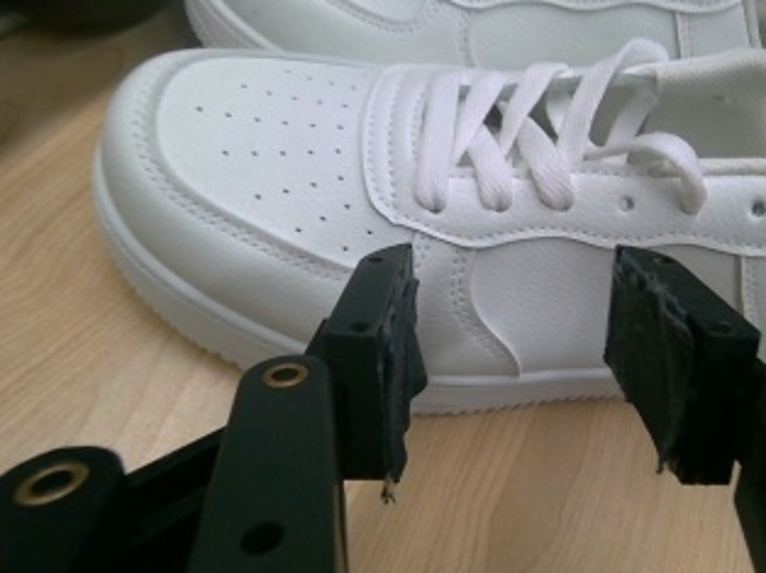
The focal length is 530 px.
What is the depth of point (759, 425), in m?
0.071
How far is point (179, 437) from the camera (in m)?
0.153
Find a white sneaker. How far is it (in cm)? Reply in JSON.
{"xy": [286, 164], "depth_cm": 13.8}
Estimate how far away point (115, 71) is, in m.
0.202
